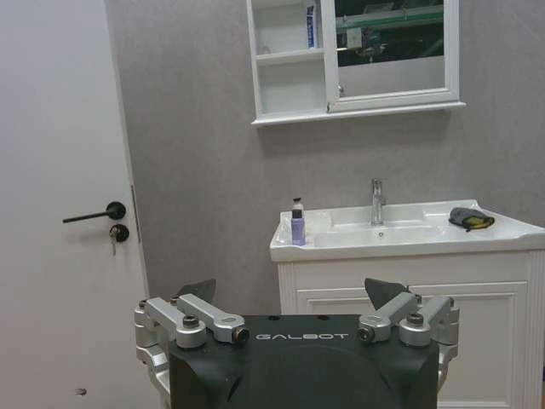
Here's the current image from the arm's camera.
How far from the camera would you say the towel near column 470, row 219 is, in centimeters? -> 116.2 cm from the camera.
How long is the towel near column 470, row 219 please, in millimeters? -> Probably 143 mm.
